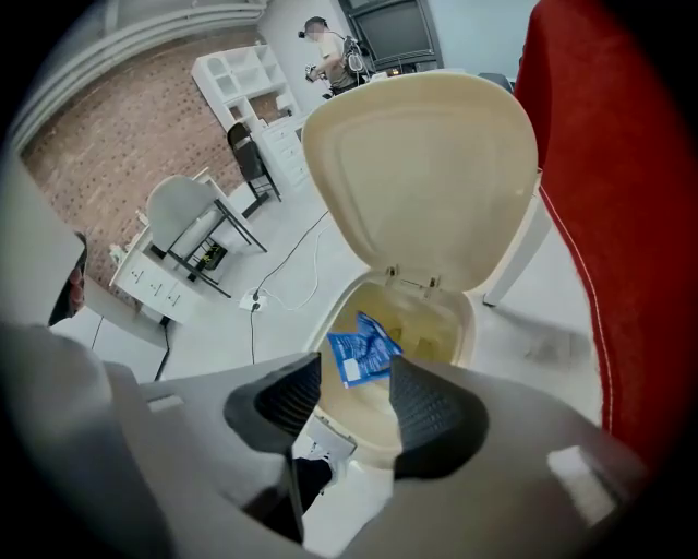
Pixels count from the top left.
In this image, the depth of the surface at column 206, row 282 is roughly 899 millimetres.
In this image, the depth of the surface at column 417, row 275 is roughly 228 millimetres.
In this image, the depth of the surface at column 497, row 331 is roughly 448 millimetres.
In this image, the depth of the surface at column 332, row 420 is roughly 181 millimetres.
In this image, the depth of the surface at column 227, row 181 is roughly 1501 millimetres.
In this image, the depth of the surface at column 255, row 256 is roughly 1197 millimetres.
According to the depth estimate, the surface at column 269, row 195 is 1922 millimetres from the camera.
